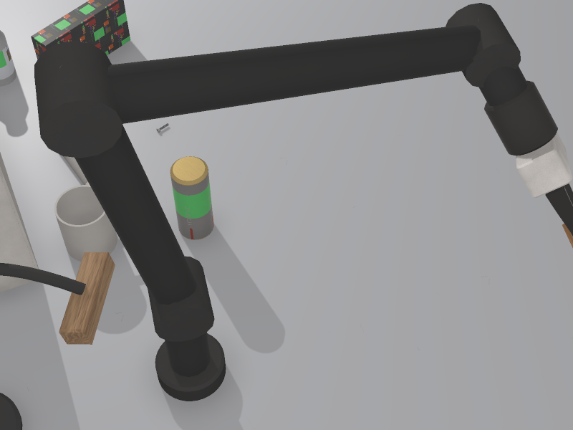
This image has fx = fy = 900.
What is the depth value of point <525, 54>?
A) 91.1 in B) 63.0 in C) 43.5 in D) 30.1 in
B) 63.0 in
Depth order question: does point <490, 69> come after the mug at pixel <82, 212> going away from the camera?
A) Yes B) No
B) No
Range to point <197, 340>?
A) 13.2 in B) 24.0 in C) 7.3 in D) 43.6 in
D) 43.6 in
Judging from the image, how far is the can at pixel <192, 197> from the mug at pixel <82, 212>?
A) 21.7 in B) 7.5 in C) 12.7 in D) 4.4 in
B) 7.5 in
